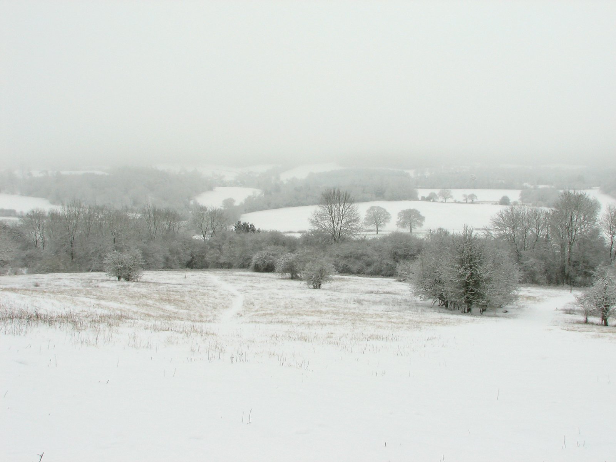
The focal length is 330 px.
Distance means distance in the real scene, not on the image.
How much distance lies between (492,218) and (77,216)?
311ft

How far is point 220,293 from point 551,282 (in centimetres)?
5986

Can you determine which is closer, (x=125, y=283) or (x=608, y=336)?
(x=608, y=336)

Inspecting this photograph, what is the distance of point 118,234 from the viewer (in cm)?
7194

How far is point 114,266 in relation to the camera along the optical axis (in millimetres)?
41469

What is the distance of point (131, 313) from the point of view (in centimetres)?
1923

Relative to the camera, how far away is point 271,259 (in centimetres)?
6938

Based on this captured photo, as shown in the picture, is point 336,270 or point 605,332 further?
point 336,270

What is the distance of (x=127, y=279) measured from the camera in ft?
140

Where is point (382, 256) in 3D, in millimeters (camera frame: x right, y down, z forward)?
(15665, 5465, 69500)

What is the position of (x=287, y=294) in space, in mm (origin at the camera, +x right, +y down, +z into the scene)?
(-2434, 7392, 38344)

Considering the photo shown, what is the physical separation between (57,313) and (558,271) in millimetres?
73783

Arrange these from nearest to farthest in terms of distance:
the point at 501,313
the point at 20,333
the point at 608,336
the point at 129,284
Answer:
the point at 20,333, the point at 608,336, the point at 501,313, the point at 129,284

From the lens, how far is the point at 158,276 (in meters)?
54.2

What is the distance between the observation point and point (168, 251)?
243ft

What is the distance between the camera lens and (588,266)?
5944cm

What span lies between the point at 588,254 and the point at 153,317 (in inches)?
2859

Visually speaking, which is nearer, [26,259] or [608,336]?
[608,336]

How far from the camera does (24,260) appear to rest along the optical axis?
6091 cm

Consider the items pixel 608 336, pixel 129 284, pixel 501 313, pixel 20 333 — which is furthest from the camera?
pixel 129 284

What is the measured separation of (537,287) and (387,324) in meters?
50.4

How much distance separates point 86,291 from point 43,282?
14.6 metres

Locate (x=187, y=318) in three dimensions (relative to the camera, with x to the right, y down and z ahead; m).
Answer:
(-7.87, 5.73, 21.61)
